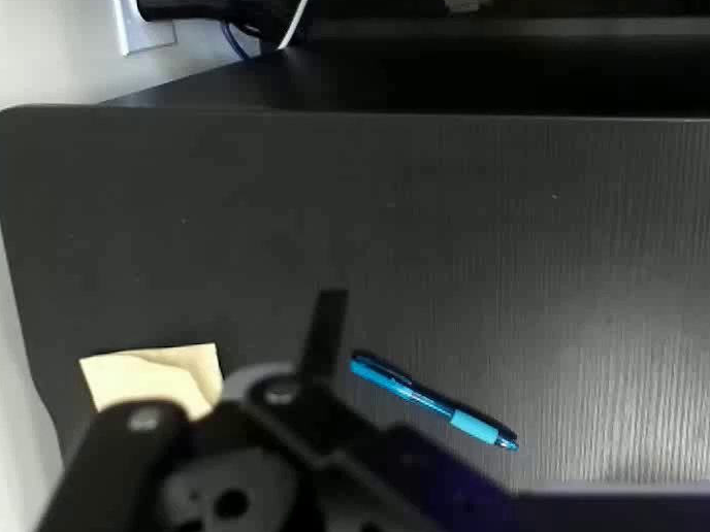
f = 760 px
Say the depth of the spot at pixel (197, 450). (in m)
roughly 0.112 m
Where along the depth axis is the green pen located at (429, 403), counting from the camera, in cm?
roughly 51.6 cm
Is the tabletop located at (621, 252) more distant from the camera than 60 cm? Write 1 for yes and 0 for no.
0
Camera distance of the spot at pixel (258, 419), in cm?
roughly 11.2 cm
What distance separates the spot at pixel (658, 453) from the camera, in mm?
roughly 494 mm
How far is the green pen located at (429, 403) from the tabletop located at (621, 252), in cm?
roughly 16.5 cm
